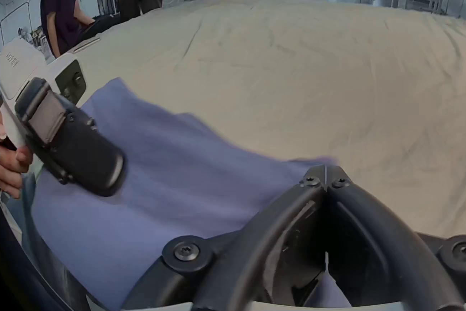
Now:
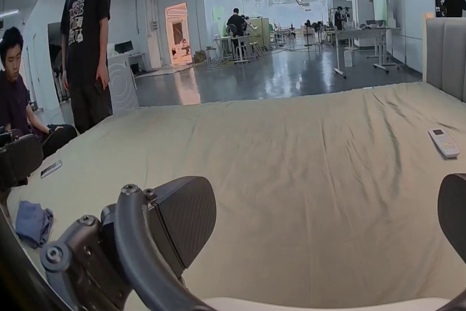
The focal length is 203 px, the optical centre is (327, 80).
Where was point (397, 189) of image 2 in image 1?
[459, 70]
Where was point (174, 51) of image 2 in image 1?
out of view
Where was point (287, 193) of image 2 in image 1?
[351, 47]
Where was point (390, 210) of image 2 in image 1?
[454, 80]
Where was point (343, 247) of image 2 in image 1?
[411, 92]
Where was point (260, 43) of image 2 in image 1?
out of view
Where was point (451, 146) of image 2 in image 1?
out of view
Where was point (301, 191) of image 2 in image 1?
[366, 49]
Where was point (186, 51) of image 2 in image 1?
out of view
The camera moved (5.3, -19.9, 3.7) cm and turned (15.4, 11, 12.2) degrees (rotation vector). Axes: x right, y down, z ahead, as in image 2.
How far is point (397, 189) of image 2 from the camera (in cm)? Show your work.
Match in image 1: (459, 70)
Lens distortion: too large to triangulate
Depth ≈ 37.8 cm
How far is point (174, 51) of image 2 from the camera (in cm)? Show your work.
Match in image 1: out of view, so can't triangulate
Depth ≈ 606.0 cm
